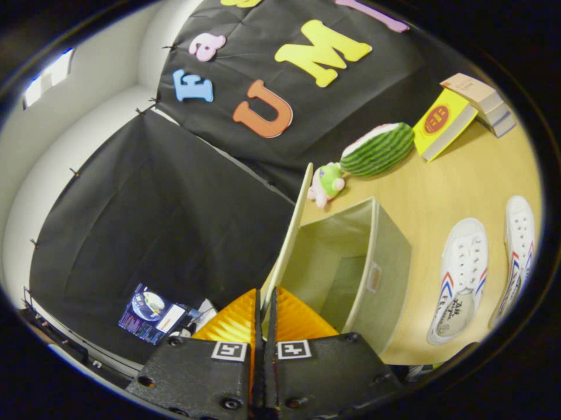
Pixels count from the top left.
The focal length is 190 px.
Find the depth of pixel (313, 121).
about 28.8 in

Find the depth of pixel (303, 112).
about 27.9 in

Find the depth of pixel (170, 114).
about 36.1 in

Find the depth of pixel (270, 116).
about 30.7 in

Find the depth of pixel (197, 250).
about 40.0 in

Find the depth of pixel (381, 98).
about 20.2 in

